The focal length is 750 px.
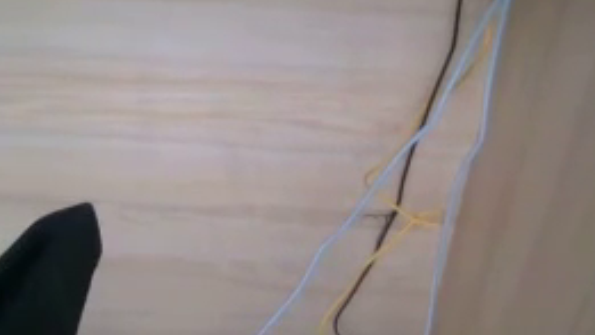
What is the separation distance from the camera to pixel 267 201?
3.553 ft

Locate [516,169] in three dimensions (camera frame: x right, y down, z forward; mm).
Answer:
(228, 4, 802)

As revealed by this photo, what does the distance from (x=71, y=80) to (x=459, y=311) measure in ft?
1.881

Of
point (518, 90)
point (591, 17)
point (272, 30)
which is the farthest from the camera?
point (272, 30)

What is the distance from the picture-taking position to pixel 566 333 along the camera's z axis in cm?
62.5

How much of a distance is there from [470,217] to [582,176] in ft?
1.223

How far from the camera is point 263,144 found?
102.1 centimetres

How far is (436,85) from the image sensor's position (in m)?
0.943

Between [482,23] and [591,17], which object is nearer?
[591,17]

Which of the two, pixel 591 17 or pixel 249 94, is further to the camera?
pixel 249 94

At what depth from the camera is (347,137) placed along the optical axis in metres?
1.003

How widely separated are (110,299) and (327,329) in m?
0.347

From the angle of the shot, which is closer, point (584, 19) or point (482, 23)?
point (584, 19)

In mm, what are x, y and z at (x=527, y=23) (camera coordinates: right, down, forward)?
(233, -142, 797)

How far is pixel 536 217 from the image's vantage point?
0.730m

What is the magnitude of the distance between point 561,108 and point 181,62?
0.462 meters

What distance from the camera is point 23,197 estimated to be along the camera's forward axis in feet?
3.631

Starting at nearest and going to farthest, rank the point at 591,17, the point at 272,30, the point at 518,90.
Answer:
1. the point at 591,17
2. the point at 518,90
3. the point at 272,30

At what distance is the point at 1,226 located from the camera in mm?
1150

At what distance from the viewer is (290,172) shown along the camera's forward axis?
1046 mm

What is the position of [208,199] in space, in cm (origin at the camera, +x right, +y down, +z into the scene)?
(-12.1, 4.7, 108.7)

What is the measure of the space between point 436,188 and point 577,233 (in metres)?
0.420

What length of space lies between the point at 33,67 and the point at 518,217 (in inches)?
23.51
